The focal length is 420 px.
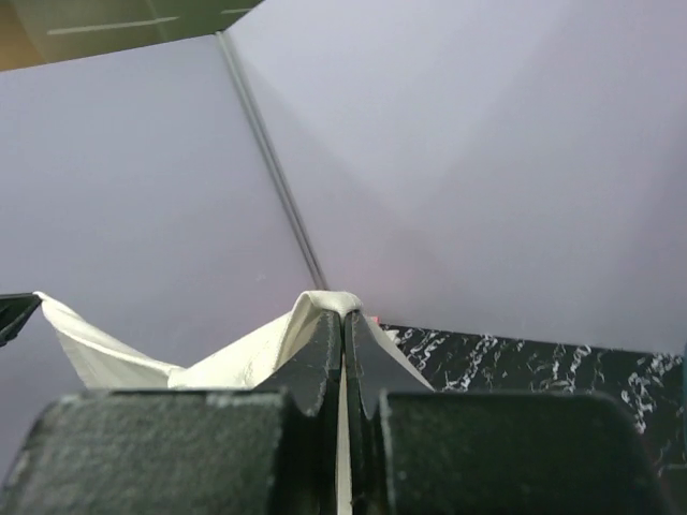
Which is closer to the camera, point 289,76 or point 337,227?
point 289,76

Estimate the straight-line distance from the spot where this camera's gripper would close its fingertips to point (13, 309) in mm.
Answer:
591

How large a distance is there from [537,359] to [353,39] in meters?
0.797

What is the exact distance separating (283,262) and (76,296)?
21.94 inches

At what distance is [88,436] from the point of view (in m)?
0.032

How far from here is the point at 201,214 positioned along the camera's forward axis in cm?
109.0

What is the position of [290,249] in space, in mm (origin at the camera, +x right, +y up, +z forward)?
(-178, 39, 1301)

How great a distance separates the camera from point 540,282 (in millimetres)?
896

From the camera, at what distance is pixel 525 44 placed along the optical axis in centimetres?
69.7

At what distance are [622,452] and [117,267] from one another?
1.062m

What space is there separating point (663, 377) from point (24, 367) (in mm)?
1205

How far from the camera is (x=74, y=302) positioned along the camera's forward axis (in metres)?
0.884

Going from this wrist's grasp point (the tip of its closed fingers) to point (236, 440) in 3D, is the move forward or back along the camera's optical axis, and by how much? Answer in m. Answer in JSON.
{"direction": "back", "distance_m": 0.117}

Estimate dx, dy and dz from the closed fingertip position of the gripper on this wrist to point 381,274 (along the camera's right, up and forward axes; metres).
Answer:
(0.097, -0.015, 1.048)

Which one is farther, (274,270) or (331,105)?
(274,270)

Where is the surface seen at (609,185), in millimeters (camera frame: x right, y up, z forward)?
(453, 134, 721)

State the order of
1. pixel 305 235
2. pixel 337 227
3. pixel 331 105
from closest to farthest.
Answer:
pixel 331 105 < pixel 337 227 < pixel 305 235

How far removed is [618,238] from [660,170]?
0.456 feet

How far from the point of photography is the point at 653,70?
61.2 centimetres

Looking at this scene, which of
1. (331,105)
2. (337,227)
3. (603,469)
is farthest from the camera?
(337,227)

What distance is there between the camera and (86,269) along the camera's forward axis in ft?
2.945

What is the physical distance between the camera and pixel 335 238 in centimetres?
124.4

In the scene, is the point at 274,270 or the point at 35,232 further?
the point at 274,270

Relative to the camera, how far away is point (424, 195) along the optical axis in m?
0.975

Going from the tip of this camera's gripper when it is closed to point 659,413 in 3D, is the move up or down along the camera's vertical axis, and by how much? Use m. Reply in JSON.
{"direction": "down", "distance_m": 0.232}

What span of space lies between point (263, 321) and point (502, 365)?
663mm

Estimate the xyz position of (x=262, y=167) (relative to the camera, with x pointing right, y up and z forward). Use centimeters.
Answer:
(-24.8, 27.4, 122.3)
